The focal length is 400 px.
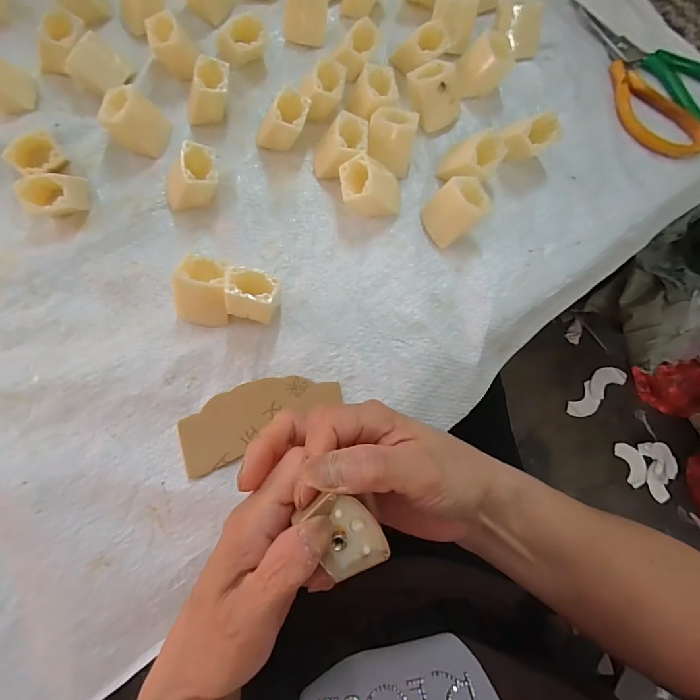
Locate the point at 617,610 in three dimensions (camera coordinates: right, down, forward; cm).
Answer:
(14.2, 13.8, 21.2)

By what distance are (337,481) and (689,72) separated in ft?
1.552

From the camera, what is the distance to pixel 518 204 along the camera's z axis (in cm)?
33.5

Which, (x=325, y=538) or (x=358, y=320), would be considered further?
(x=358, y=320)

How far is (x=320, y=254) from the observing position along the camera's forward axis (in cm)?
31.6

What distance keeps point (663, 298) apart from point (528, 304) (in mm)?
724

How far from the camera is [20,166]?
0.298 m

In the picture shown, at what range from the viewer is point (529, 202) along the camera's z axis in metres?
0.335

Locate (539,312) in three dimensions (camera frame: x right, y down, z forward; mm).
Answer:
(156, -31, 330)

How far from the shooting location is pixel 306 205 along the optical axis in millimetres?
326

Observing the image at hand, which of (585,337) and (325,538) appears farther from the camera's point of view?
(585,337)

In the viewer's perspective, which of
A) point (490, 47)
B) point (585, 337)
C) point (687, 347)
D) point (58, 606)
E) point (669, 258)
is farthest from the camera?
point (585, 337)

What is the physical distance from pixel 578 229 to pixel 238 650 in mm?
360

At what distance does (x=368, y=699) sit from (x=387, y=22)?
0.531m

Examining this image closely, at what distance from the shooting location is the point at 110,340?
290 millimetres

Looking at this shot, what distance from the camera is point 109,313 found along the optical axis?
0.298 meters

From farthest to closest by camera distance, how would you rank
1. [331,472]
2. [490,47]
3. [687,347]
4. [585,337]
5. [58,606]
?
1. [585,337]
2. [687,347]
3. [490,47]
4. [58,606]
5. [331,472]

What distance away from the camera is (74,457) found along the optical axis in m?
0.267

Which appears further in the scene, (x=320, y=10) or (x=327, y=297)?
(x=320, y=10)

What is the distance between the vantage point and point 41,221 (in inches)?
12.33

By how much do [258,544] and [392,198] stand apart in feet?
0.850

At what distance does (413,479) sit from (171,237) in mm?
262

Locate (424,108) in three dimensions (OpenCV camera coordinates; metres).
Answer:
(0.062, -0.202, 0.334)
